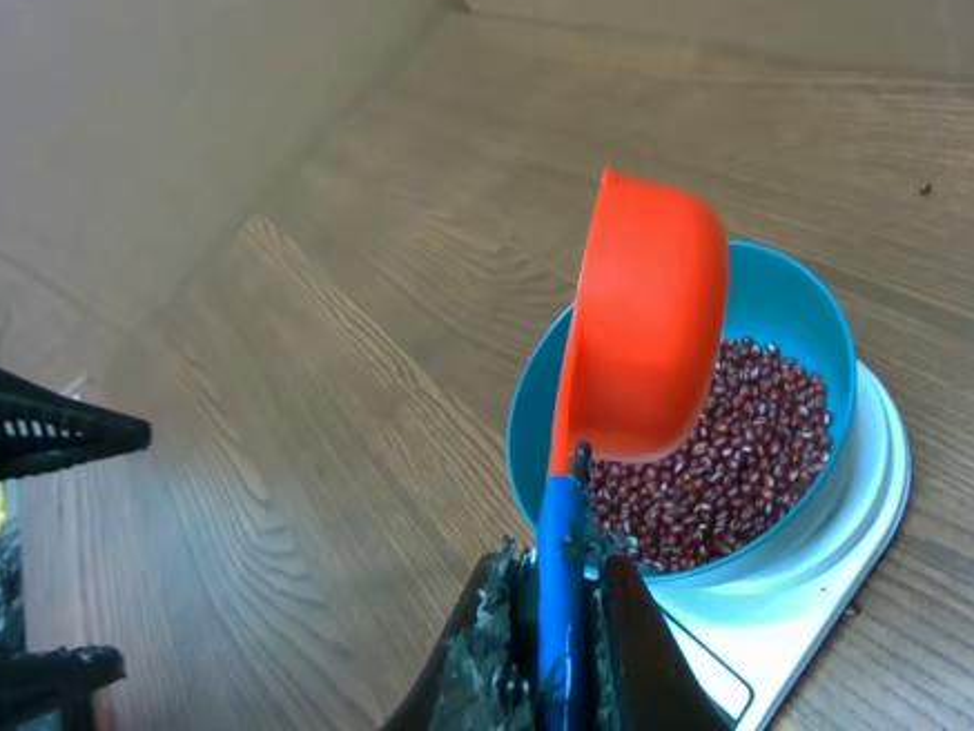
The gripper must shift which way to line up with the small white scale near (x=752, y=622), left or right?
right
How far is the scoop near (x=654, y=284) from the end effector fingertips, in cm?
6.4 centimeters
How far must I push the gripper forward so the fingertips line up with the bright blue bowl near (x=781, y=310), in cm?
25.9 centimeters
Should the end effector go left or right so it's aligned with the bright blue bowl near (x=781, y=310)?
right
What advance is still needed to bring the fingertips level with the small white scale near (x=752, y=622), in cm?
17.1 centimeters
In the wrist-mounted camera's picture, how far above or below the tool's aim does the small white scale near (x=752, y=622) appear, in cm?
18.7 centimeters down
